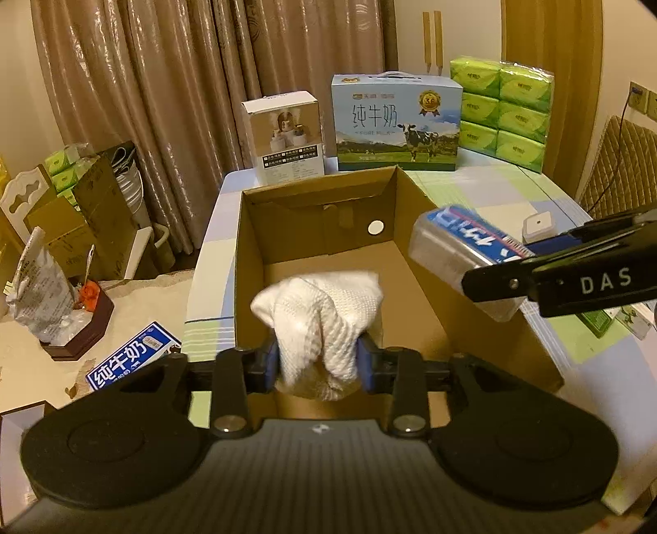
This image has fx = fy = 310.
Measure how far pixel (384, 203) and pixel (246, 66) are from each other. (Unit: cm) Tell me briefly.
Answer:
The distance from pixel (384, 203) to pixel (246, 66) is 119 centimetres.
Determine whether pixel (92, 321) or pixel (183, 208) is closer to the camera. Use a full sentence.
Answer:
Of pixel (92, 321) and pixel (183, 208), nearest the camera position is pixel (92, 321).
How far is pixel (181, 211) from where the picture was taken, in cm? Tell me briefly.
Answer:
Pixel (181, 211) has a depth from the camera of 161 centimetres.
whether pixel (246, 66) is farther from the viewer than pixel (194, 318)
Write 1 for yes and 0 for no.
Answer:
1
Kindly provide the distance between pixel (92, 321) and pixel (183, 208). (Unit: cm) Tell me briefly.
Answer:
The 3D distance between pixel (92, 321) and pixel (183, 208) comes to 102 centimetres.
